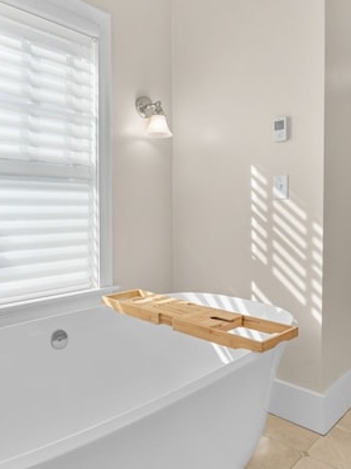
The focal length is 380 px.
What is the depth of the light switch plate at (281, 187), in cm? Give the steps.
Endpoints: (280, 174), (280, 199)
Physical size: about 13.0 cm
Apparent size = 199 - 174 = 25 px
Depth = focal length * physical size / apparent size = 380 * 13.0 / 25 = 197.6 cm
